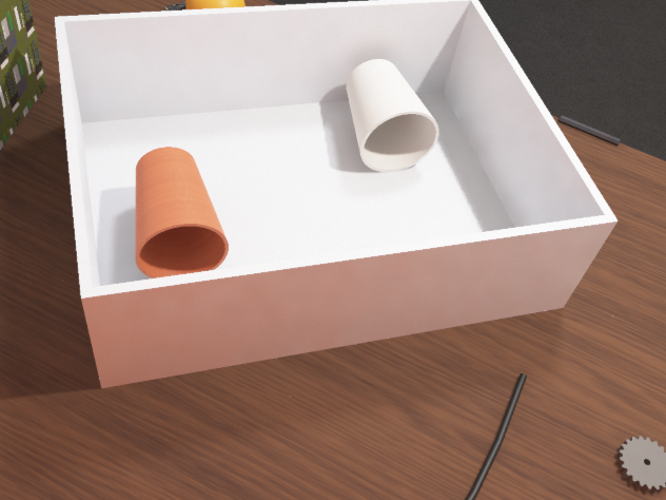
Relative to the camera, the gear at (645, 464) sits at a depth of 59.5 centimetres.
As for the spot at pixel (487, 169) and the cup at (175, 206), the farther away is the spot at pixel (487, 169).
The direct distance between the gear at (645, 464) and the cup at (175, 206) works out to 41.8 centimetres.
